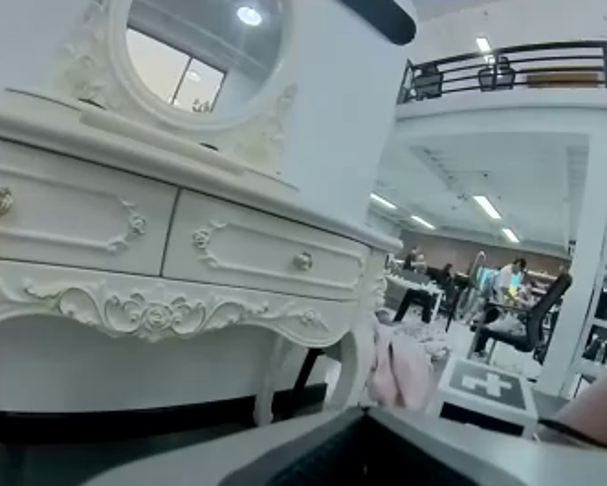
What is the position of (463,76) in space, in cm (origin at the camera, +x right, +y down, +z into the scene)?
(190.0, -217.0, 285.4)

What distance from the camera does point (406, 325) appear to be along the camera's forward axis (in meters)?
0.958

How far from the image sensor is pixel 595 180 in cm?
145.0

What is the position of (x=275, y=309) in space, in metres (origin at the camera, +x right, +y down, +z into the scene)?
(-0.047, 0.109, 0.455)

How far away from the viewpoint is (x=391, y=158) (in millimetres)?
4084

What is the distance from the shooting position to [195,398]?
0.827 meters

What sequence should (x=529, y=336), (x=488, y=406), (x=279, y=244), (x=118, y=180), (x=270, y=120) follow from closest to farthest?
(x=488, y=406)
(x=118, y=180)
(x=279, y=244)
(x=270, y=120)
(x=529, y=336)

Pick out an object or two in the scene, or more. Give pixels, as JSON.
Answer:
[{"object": "oval mirror", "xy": [206, 30]}]

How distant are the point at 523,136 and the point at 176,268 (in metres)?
3.101

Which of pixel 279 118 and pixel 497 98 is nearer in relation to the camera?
pixel 279 118

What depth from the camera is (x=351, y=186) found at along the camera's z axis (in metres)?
1.071

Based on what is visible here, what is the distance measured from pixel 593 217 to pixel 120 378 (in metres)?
2.915

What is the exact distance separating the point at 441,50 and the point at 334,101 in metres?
4.542

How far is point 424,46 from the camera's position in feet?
13.031

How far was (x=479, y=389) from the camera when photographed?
0.133m

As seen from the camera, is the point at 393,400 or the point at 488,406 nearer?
the point at 488,406

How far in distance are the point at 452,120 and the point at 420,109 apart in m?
0.472

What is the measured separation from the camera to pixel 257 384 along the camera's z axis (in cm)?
96.7
